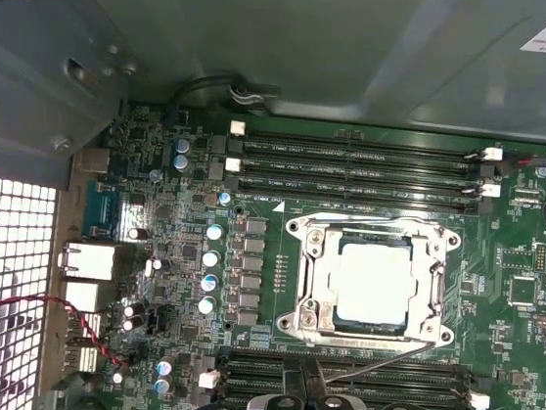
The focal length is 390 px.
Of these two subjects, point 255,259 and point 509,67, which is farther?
point 255,259

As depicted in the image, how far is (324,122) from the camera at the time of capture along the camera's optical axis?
0.228m

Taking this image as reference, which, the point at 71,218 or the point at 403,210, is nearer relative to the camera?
the point at 71,218

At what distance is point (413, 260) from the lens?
21.6cm

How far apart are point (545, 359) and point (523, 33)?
194 mm

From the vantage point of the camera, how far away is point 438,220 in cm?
22.4

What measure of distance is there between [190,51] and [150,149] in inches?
3.17

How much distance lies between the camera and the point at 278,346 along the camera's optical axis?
21.9 cm

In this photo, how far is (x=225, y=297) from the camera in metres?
0.221

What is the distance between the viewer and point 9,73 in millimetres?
117

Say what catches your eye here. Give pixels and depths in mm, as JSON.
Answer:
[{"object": "thin lever", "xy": [383, 361], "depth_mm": 217}, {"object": "cpu cover", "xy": [312, 276], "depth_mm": 218}]

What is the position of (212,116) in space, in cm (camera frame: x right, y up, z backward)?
(-3.5, 5.1, -22.8)

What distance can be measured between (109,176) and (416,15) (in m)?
0.178

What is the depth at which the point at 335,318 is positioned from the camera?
0.216 m

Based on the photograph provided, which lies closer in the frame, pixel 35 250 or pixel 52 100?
pixel 52 100

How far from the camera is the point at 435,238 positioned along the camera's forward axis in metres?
0.219

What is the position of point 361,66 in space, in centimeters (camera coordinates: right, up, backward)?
(3.7, 5.8, -16.1)

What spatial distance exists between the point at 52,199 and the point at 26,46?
0.086 meters
